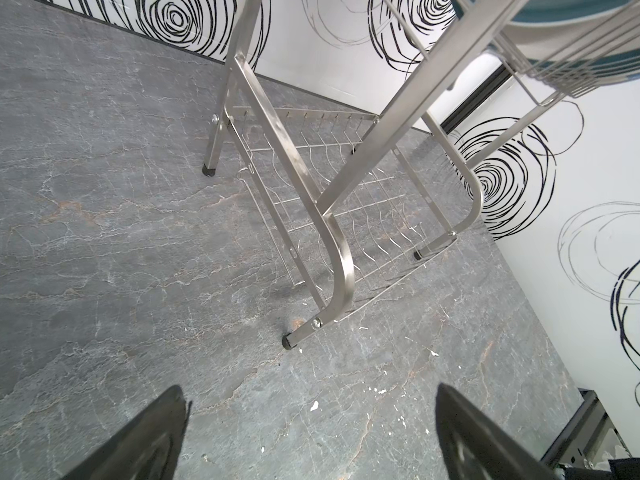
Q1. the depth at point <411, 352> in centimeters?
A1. 39.2

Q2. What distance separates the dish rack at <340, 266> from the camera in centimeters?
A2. 19.9

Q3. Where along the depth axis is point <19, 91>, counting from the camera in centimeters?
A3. 27.3

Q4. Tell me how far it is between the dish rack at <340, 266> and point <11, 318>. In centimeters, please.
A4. 25.2

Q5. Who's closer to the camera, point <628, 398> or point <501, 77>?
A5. point <628, 398>

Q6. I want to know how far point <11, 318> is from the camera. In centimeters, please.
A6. 19.7

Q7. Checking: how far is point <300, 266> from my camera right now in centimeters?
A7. 25.9

